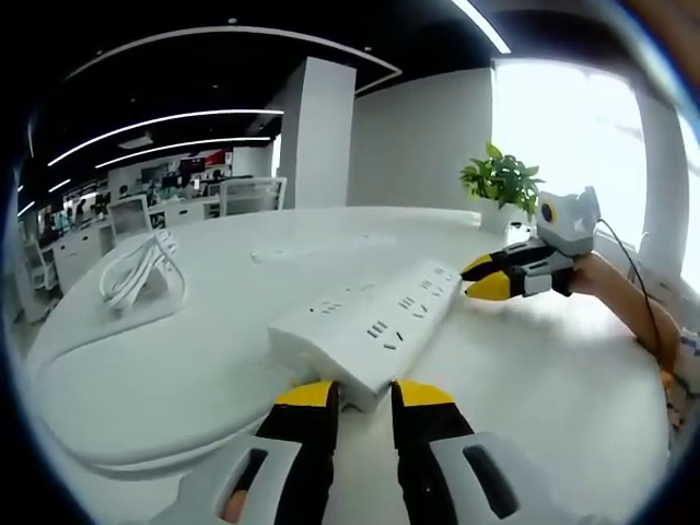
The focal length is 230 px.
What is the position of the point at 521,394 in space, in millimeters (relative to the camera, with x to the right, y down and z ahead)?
(116, 87, 117)

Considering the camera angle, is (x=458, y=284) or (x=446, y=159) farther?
(x=446, y=159)

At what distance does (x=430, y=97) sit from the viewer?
2.08m

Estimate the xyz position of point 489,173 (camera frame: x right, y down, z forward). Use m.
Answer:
(0.515, -0.392, 0.743)

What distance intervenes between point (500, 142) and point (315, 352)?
2537mm

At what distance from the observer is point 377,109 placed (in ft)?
8.92

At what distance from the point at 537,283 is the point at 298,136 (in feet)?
8.85

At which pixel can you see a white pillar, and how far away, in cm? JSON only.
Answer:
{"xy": [317, 131], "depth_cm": 231.0}

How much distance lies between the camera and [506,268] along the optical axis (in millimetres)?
216

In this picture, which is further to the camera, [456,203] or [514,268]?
[456,203]

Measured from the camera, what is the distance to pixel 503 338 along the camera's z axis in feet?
0.59

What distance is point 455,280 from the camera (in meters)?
0.24

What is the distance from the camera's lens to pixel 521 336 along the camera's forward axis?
0.594 feet

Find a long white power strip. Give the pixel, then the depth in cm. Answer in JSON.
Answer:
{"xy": [377, 317], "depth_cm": 14.4}

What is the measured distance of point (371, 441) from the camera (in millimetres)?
95

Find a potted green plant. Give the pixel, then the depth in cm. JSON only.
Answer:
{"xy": [501, 181], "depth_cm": 68.9}

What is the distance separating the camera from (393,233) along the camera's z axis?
0.51m

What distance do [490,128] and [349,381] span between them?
2570 millimetres

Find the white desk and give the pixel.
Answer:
(164, 383)

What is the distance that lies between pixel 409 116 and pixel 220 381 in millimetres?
3136

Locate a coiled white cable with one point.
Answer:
(137, 273)

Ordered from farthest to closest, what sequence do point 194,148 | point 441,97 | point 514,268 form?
point 194,148, point 441,97, point 514,268
